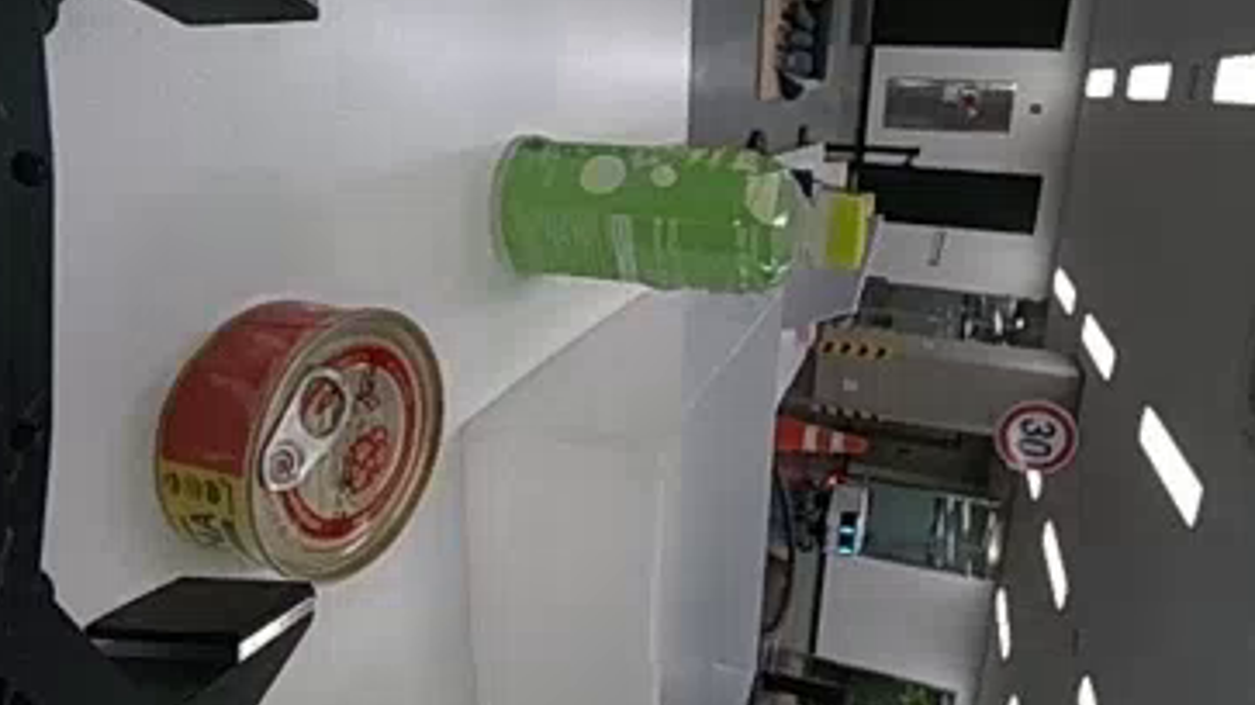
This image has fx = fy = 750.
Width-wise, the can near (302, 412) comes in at 82 millimeters.
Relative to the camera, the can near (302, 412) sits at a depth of 196 millimeters.
